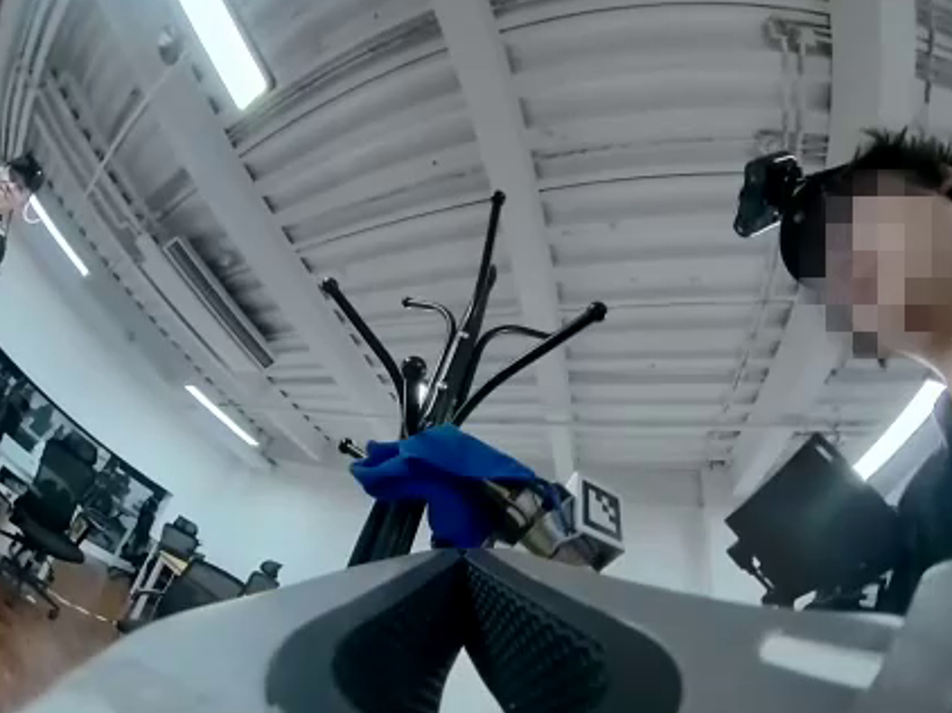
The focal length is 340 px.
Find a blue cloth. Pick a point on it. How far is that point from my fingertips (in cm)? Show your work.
Where the fingertips would meet: at (482, 537), depth ≈ 11.0 cm
Blue cloth: at (441, 465), depth ≈ 28.1 cm
Forward = object depth - fingertip depth = 28.1 - 11.0 = 17.1 cm
Right of the fingertips ≈ -2.4 cm
Down from the fingertips ≈ 1.8 cm
Total distance = √(forward² + right² + down²) = √(17.1² + (-2.4)² + 1.8²) = 17.4 cm
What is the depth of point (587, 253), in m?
1.769
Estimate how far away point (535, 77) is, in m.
1.186
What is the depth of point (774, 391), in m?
1.831
